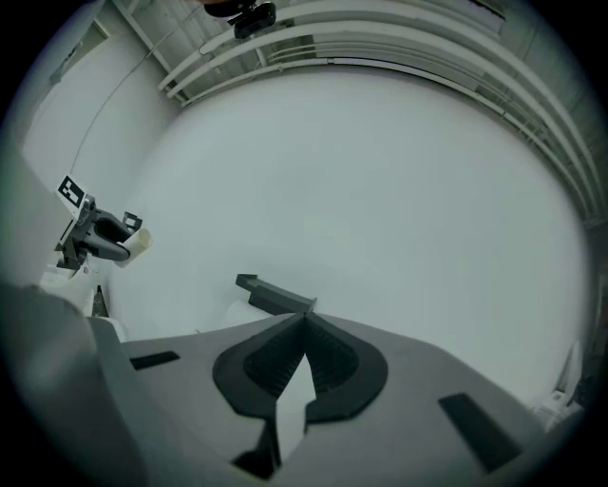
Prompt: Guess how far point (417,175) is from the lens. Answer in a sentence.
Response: The camera sees point (417,175) at a depth of 37.1 cm.

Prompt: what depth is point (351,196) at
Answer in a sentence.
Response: Point (351,196) sits 38.7 cm from the camera.

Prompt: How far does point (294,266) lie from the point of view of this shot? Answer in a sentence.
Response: Point (294,266) has a depth from the camera of 36.7 cm.

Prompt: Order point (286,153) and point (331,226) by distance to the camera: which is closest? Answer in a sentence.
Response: Of the two, point (286,153) and point (331,226), the one nearest the camera is point (331,226).

